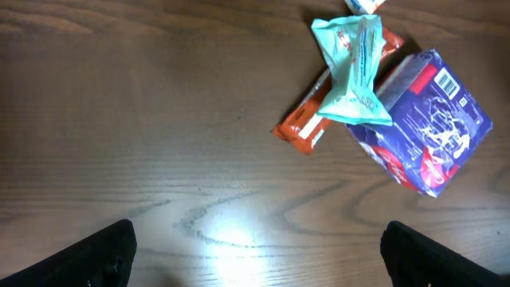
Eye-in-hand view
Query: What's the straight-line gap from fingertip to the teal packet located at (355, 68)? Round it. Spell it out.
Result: twenty-one centimetres
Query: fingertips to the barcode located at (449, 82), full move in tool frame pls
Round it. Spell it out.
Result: right: twenty-one centimetres; up: one centimetre; forward: twenty-one centimetres
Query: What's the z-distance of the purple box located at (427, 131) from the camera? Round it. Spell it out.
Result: twenty-eight centimetres
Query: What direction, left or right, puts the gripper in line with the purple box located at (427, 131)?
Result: right
